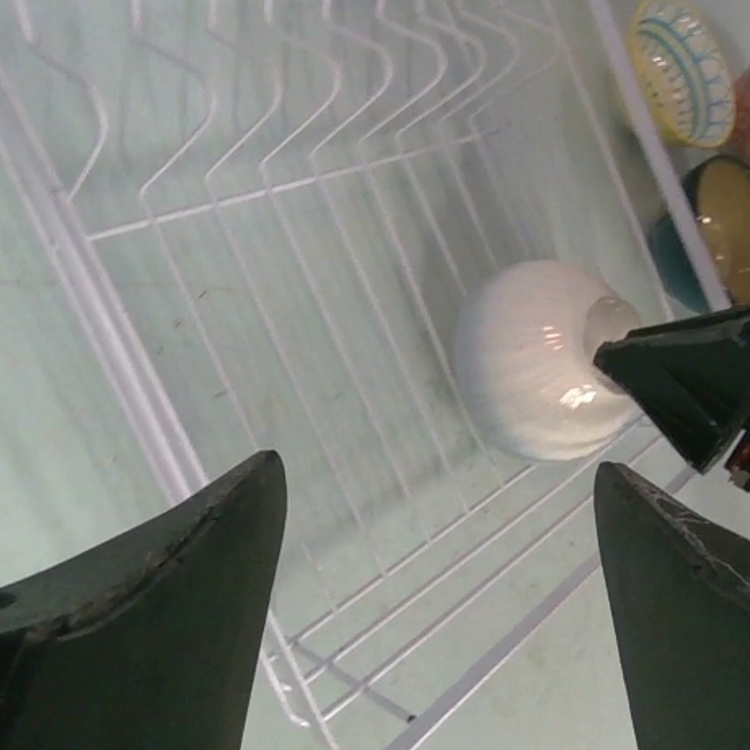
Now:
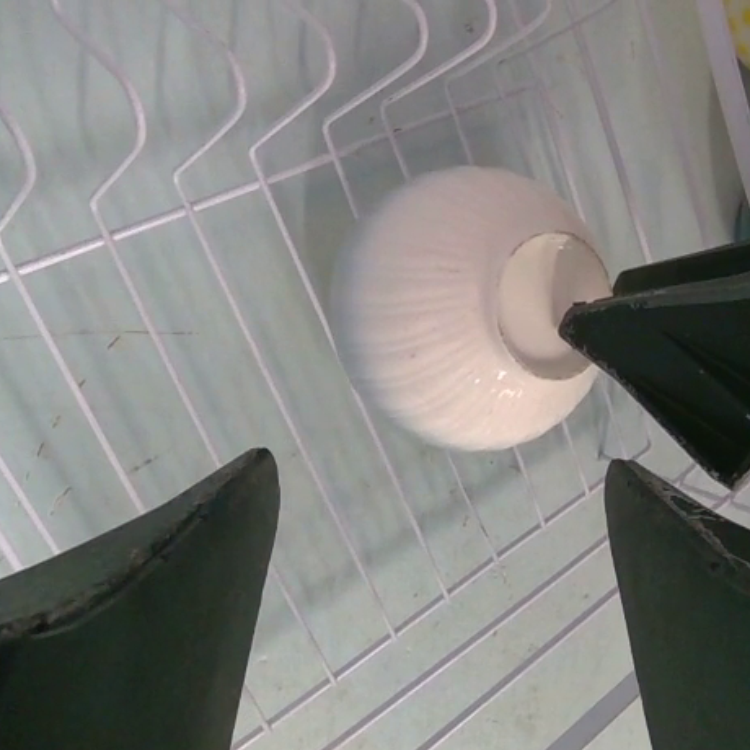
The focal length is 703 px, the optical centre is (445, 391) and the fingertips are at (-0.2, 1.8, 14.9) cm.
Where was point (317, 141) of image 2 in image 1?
[354, 151]
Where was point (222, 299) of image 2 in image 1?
[293, 264]
